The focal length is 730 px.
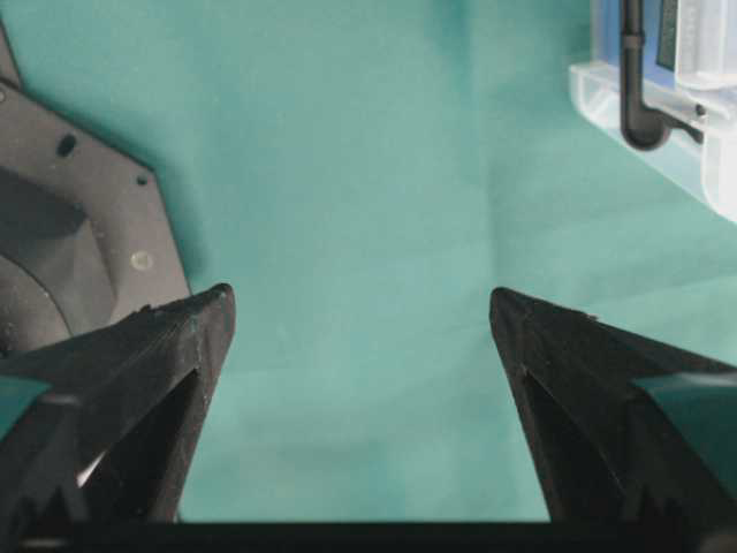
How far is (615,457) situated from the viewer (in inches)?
3.91

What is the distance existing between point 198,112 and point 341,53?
0.081 m

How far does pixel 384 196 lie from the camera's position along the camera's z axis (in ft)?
1.377

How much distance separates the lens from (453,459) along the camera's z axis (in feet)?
1.685

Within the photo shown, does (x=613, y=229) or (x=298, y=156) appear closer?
(x=298, y=156)

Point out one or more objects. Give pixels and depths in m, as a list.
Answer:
- case (691, 115): 0.279 m

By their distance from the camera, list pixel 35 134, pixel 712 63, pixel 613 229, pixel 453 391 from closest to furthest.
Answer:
pixel 712 63
pixel 35 134
pixel 613 229
pixel 453 391

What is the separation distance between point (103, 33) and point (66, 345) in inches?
11.37

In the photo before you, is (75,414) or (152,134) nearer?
(75,414)

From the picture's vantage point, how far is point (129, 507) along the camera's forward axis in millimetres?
125

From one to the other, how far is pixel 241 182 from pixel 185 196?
0.032m

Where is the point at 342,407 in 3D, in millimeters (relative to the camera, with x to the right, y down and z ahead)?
(-9, 90, 483)

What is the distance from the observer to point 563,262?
453mm

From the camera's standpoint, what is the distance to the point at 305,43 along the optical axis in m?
0.377

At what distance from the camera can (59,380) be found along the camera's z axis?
0.336 feet

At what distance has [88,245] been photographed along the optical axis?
0.404 m

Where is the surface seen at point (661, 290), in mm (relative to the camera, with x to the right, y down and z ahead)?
(196, 13, 471)

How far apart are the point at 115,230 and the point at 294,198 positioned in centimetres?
10.0
